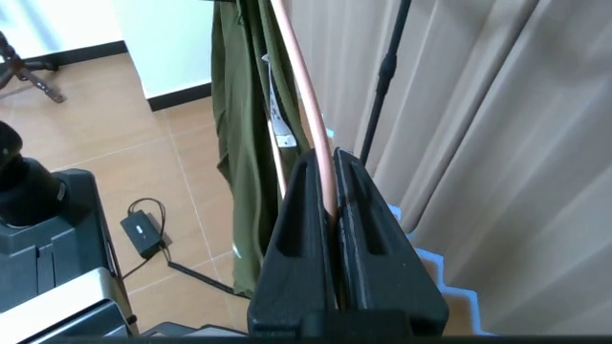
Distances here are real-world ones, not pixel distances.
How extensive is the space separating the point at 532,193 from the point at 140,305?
1.268 m

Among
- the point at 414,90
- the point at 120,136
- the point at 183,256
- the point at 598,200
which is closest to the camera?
the point at 598,200

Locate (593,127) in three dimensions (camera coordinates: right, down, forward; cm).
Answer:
(54.0, -8.6, 58.1)

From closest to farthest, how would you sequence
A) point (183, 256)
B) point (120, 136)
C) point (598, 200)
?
point (598, 200) < point (183, 256) < point (120, 136)

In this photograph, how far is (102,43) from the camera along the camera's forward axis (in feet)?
7.259

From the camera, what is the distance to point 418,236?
1217 mm

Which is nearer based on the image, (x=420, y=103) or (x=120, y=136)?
(x=420, y=103)

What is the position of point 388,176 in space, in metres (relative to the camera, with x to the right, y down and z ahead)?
(0.319, 0.011, 1.197)

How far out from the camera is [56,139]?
1.688 metres

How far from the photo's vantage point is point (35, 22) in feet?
6.493

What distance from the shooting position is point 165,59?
1.733 meters

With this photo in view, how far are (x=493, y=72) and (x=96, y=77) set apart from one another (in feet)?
7.522

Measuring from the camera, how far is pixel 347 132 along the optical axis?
138.0cm

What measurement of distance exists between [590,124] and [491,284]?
63.5 centimetres

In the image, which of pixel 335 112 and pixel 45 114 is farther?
pixel 45 114

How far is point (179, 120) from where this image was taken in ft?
5.709

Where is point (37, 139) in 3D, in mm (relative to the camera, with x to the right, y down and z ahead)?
(-1469, -184, 1686)

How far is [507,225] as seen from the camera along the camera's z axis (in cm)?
84.4

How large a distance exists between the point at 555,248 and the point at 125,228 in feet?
4.741

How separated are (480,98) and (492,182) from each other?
9.56 inches

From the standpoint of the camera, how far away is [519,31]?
63.1 centimetres

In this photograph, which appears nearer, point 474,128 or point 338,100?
point 474,128

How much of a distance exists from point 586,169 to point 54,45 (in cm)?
285.4
